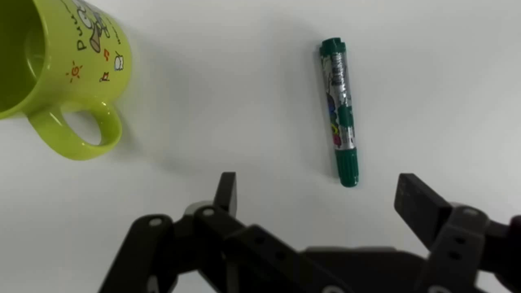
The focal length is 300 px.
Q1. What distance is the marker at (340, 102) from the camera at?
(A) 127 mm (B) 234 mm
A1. B

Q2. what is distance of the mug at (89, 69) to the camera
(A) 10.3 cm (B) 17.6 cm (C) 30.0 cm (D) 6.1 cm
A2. B

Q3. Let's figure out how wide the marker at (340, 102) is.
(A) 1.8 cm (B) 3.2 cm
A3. A

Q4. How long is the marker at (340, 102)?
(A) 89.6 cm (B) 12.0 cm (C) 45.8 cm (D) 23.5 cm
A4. B

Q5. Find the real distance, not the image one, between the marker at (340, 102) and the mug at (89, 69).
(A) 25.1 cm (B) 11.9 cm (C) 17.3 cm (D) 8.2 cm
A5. C

